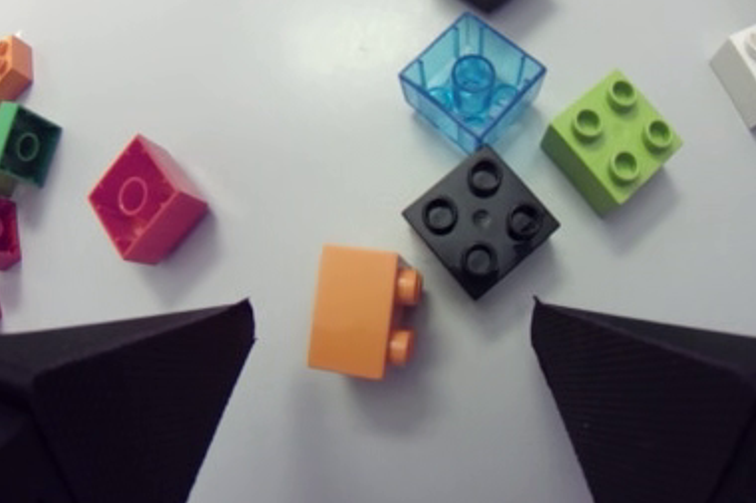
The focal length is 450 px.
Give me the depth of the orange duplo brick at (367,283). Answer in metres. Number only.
0.107
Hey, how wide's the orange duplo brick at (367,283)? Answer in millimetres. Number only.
21
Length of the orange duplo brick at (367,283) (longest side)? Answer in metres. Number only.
0.031
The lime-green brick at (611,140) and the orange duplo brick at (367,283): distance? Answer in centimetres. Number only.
8.0
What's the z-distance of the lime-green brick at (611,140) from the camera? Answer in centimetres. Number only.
11.9
